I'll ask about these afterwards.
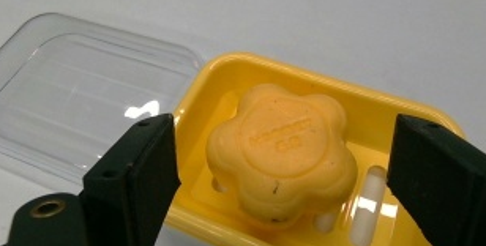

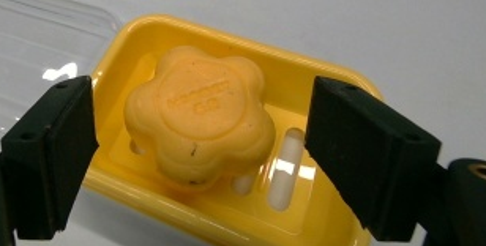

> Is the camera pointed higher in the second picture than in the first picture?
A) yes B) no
B)
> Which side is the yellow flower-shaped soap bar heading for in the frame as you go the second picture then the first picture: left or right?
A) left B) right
B)
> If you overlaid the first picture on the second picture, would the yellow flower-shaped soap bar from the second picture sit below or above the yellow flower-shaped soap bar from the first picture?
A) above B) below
A)
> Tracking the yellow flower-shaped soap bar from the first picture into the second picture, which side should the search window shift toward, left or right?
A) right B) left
B)
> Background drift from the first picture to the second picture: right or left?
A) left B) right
A)
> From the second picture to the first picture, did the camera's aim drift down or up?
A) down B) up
B)
